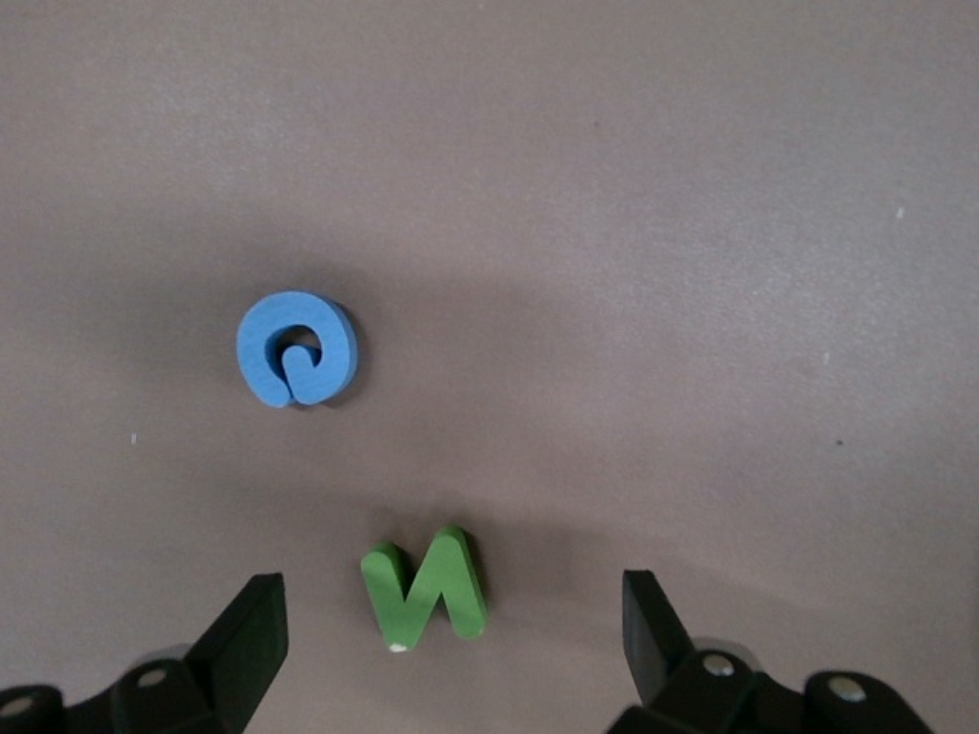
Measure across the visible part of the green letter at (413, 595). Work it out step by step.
Physical size: about 3.1 cm
Edge pixels: (374, 607), (476, 576)
Size in the image = sqrt((476 - 374)^2 + (607 - 576)^2) = 107 px
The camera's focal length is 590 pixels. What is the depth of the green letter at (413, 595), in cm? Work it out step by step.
Depth = focal length * physical size / size in the image = 590 * 3.1 / 107 = 17.1 cm
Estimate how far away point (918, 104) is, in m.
0.152
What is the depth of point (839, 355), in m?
0.161
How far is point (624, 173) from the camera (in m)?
0.158
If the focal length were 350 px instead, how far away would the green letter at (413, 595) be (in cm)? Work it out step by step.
Depth = focal length * physical size / size in the image = 350 * 3.1 / 107 = 10.1 cm
